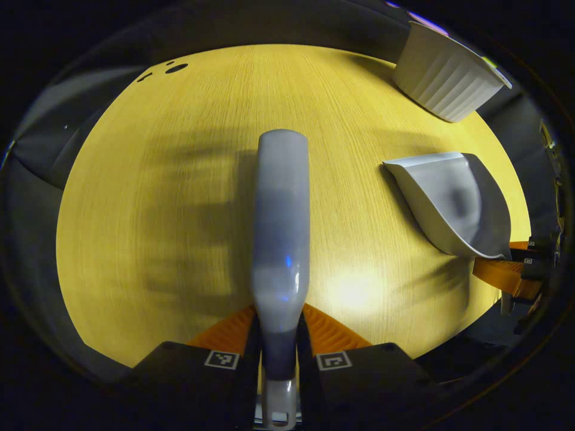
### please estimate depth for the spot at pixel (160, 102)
Looks like 19.6 cm.

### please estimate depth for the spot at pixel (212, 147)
Looks like 17.5 cm.

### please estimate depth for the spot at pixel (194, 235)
Looks like 15.2 cm.

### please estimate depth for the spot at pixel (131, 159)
Looks like 16.7 cm.

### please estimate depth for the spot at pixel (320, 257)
Looks like 16.0 cm.

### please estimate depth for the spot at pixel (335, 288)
Looks like 15.4 cm.

